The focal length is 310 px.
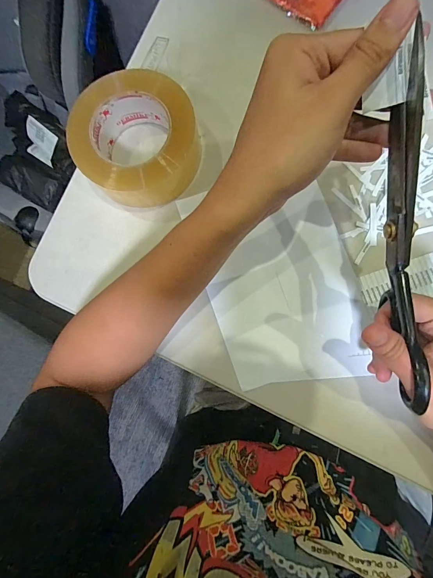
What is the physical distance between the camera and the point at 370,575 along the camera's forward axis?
262mm

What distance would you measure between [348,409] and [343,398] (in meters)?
0.011

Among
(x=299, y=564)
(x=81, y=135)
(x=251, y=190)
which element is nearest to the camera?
(x=251, y=190)

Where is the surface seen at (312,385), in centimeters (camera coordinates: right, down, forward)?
(9.7, 9.8, 30.9)

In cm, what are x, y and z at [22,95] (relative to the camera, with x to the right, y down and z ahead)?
(-57.3, -57.3, 90.3)

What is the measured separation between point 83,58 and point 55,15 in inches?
3.16

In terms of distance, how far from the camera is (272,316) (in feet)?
1.049

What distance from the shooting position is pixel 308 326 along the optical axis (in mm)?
315

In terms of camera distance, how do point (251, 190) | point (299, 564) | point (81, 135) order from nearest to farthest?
1. point (251, 190)
2. point (299, 564)
3. point (81, 135)

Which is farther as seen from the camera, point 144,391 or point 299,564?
point 144,391

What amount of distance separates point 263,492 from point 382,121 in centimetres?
35.0

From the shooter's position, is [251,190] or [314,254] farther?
[314,254]

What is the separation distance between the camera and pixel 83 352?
0.265m

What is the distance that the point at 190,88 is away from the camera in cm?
35.2

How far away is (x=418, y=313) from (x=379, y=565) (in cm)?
22.6

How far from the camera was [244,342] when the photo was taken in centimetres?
31.9

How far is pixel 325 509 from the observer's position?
0.311 m

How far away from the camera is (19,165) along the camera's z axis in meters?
0.907

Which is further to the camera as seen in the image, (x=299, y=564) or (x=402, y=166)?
(x=299, y=564)

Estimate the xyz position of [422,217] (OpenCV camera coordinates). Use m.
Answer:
(0.217, -0.075, 0.321)

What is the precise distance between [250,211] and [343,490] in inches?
13.49

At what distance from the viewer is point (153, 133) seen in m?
0.352

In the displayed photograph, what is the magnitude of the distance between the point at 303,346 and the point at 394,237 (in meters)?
0.141
